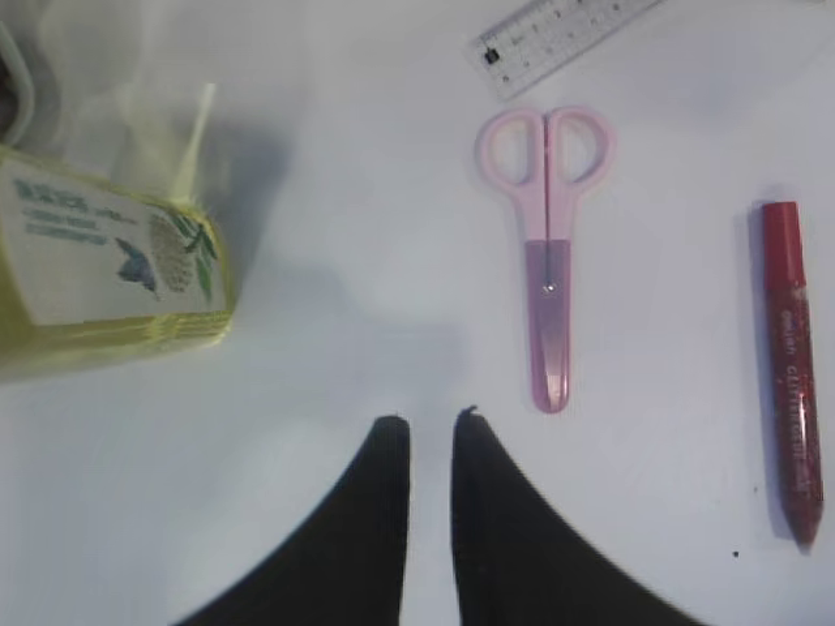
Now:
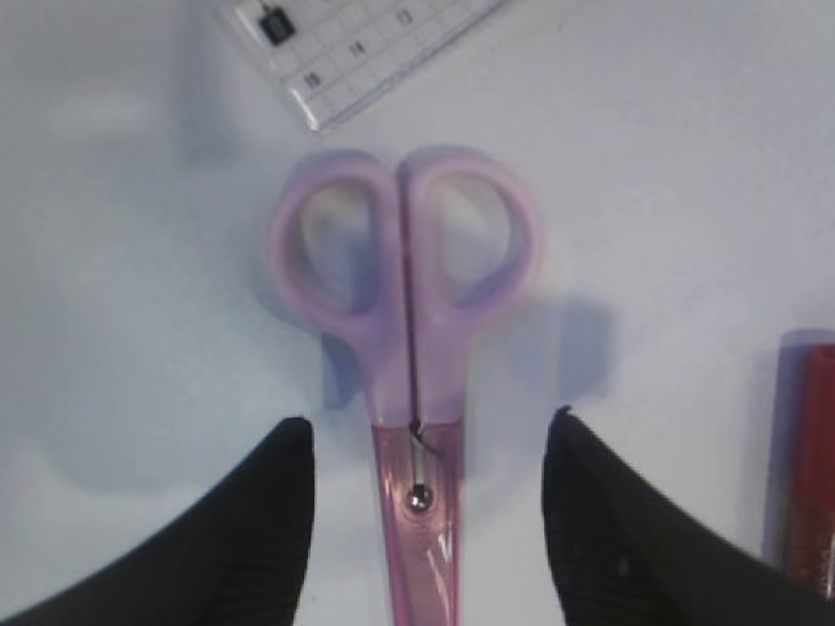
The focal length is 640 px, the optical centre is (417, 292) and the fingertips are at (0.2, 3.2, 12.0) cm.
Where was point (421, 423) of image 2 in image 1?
[550, 239]
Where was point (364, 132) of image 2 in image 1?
[528, 101]
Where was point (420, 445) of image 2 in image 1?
[549, 253]
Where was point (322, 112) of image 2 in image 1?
[509, 92]
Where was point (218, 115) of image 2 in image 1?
[460, 94]
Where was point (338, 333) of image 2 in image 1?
[510, 192]
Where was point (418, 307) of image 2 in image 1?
[551, 179]
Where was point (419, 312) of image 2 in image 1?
[552, 182]
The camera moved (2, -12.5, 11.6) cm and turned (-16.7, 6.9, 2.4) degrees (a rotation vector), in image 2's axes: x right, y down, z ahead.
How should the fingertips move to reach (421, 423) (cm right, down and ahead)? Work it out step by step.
Match in image 1: (550, 239)
Lens distortion: small
Without the rotation = (550, 239) rotated by (16.7, -6.9, -2.4) degrees = (471, 39)
Disparity in y = 39 - 423 = -384 px
Pixels from centre = 39 - 292 = -253 px
Depth = (focal length * move down - pixels from centre * move ahead) / disparity = (640 * (-12.5) - (-253) * 11.6) / (-384) = (-8000 - (-2934.8)) / (-384) = -5065.2 / (-384) = 13.2 cm
Right of the camera = (x - centre x) * depth / focal length = (421 - 417) * 13.2 / 640 = 0.1 cm
Down from the camera = (y - centre y) * depth / focal length = (423 - 292) * 13.2 / 640 = 2.7 cm
Offset = (right, down, depth) - fingertips = (0.1, 2.7, 13.2) - (0.2, 3.2, 12.0) = (-0.1, -0.5, 1.2) cm
Between the fingers? maybe
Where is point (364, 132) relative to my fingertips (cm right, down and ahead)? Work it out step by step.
Match in image 1: (528, 101)
Lens distortion: small
Without the rotation = (528, 101) rotated by (16.7, -6.9, -2.4) degrees = (446, -128)
Disparity in y = -128 - 132 = -260 px
Pixels from centre = -128 - 292 = -420 px
Depth = (focal length * move down - pixels from centre * move ahead) / disparity = (640 * (-12.5) - (-420) * 11.6) / (-260) = (-8000 - (-4872)) / (-260) = -3128 / (-260) = 12.0 cm
Right of the camera = (x - centre x) * depth / focal length = (364 - 417) * 12.0 / 640 = -1.0 cm
Down from the camera = (y - centre y) * depth / focal length = (132 - 292) * 12.0 / 640 = -3.0 cm
Offset = (right, down, depth) - fingertips = (-1.0, -3.0, 12.0) - (0.2, 3.2, 12.0) = (-1.2, -6.2, 0.0) cm
Between the fingers? no
